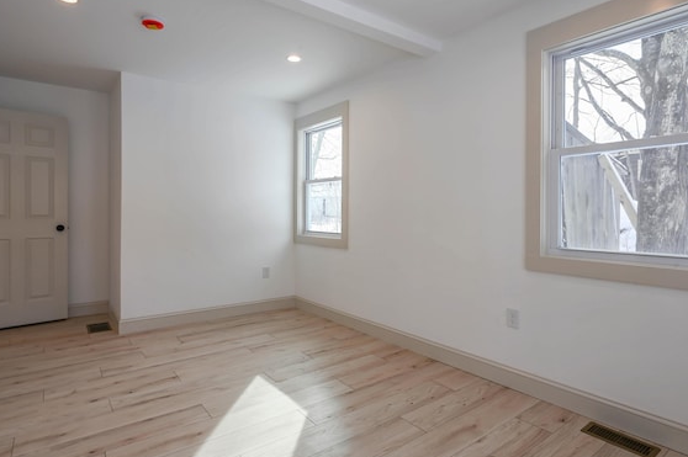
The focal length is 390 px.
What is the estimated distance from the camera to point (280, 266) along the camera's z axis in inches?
188

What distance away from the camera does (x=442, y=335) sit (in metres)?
3.08

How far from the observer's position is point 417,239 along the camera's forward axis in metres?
3.28

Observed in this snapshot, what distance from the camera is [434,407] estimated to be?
2.38m

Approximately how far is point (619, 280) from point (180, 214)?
3.77 metres

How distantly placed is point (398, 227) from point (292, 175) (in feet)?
6.17

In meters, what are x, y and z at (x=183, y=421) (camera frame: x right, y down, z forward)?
(-0.90, 1.08, 2.22)

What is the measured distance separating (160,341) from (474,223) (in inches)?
113

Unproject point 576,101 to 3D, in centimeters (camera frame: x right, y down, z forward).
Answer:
(142, -77, 240)

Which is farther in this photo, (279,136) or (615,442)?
(279,136)

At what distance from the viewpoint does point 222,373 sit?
2.88m

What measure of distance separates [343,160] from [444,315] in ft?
6.15

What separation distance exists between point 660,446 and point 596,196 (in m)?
1.32

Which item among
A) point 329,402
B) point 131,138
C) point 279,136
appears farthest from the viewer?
point 279,136

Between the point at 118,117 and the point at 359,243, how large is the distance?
2.63 meters

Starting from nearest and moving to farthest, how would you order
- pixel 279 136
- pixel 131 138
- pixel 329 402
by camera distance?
pixel 329 402 → pixel 131 138 → pixel 279 136

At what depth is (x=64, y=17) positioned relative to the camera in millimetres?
2677

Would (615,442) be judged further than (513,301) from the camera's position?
No

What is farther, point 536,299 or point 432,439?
point 536,299

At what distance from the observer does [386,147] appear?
3.58 metres

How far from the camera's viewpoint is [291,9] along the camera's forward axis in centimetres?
238

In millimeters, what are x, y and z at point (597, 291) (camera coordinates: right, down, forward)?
(1424, 353, 2222)

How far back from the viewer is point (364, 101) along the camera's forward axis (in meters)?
3.80
